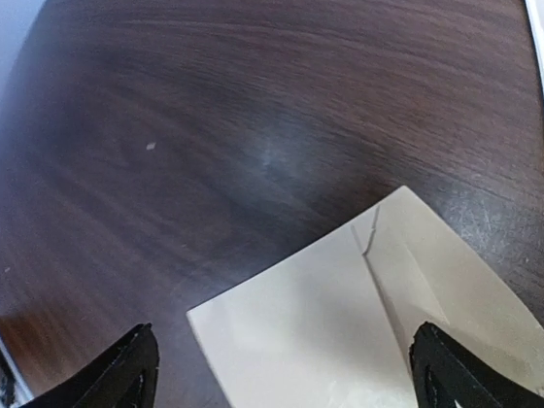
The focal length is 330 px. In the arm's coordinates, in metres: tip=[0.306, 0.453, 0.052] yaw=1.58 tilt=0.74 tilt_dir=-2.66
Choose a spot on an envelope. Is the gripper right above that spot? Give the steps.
Envelope: pixel (315, 332)
Where the gripper would land: (322, 322)
Offset right in the image ≈ -0.003 m
Offset up in the image ≈ -0.005 m
Image right, in the arm's axes = (cos(yaw), sin(yaw)) = (cos(1.58), sin(1.58)) = (-0.009, 1.000)
Image up, in the arm's axes = (-sin(yaw), cos(yaw)) = (-1.000, -0.009)
Move = offset right × image right + offset up × image up = -0.003 × (-0.009, 1.000) + (-0.005) × (-1.000, -0.009) = (0.005, -0.003) m
Goal = tip + move = (0.306, 0.453) + (0.005, -0.003) = (0.311, 0.450) m
Length of the move = √(0.005² + (-0.003)²) = 0.006 m
Lined up (within 0.02 m)? 0.006 < 0.02, so yes
